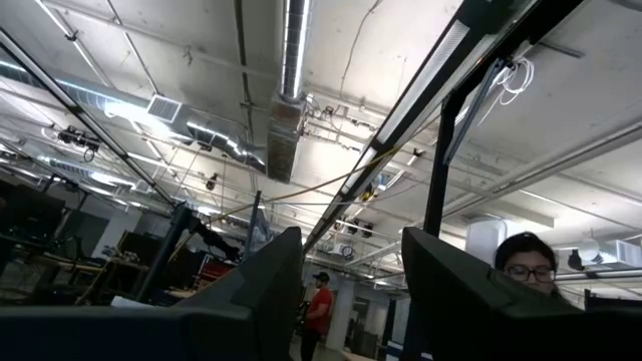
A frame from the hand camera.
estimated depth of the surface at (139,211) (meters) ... 5.7
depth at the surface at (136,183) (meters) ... 5.6
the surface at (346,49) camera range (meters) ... 2.4
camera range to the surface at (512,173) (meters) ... 3.2
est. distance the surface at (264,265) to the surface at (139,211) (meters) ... 6.5
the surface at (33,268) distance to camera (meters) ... 4.2
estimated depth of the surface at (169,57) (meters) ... 3.0
